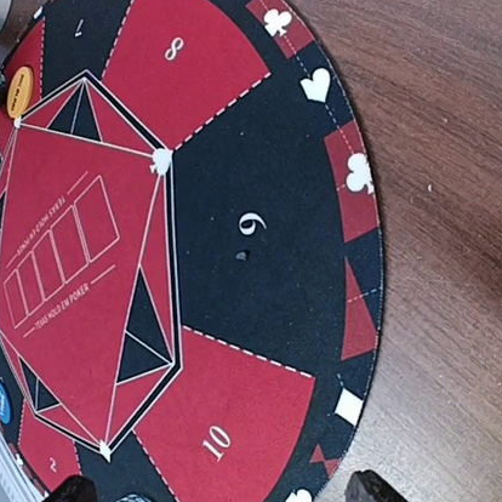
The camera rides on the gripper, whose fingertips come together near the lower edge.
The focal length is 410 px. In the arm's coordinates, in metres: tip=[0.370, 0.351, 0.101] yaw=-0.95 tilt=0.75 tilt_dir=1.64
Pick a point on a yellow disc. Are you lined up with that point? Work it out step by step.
Yellow disc: pixel (21, 89)
Where the gripper would land if it went straight down: (348, 400)
Error right in the image ≈ -0.281 m
Error up in the image ≈ 0.219 m
Image right, in the arm's axes = (cos(yaw), sin(yaw)) = (cos(-0.95), sin(-0.95)) = (0.582, -0.813)
Image up, in the arm's axes = (-sin(yaw), cos(yaw)) = (0.813, 0.582)
Move = error right × image right + error up × image up = -0.281 × (0.582, -0.813) + 0.219 × (0.813, 0.582) = (0.015, 0.356) m
Target = tip + move = (0.370, 0.351) + (0.015, 0.356) = (0.385, 0.707) m
Distance to move = √(0.015² + 0.356²) = 0.356 m
Lined up (within 0.02 m)? 0.356 ≥ 0.02, so no
